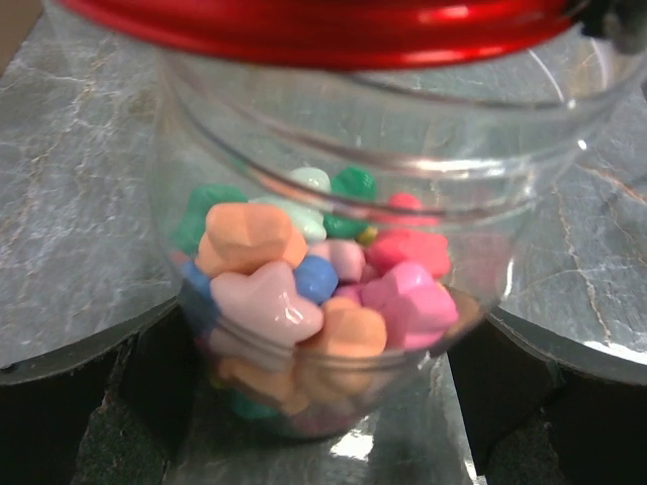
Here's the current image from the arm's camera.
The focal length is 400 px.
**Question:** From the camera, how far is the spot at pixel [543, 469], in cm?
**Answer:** Looks like 7.9 cm.

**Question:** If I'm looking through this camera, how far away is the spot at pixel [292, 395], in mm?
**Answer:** 94 mm, roughly.

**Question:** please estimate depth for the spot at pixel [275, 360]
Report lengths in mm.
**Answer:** I'd say 86 mm.

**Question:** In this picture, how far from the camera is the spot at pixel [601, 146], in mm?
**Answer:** Around 253 mm.

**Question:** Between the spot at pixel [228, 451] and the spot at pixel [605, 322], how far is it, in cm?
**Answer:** It comes to 16.7 cm.

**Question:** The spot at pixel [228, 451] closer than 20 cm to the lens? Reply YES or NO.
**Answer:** YES

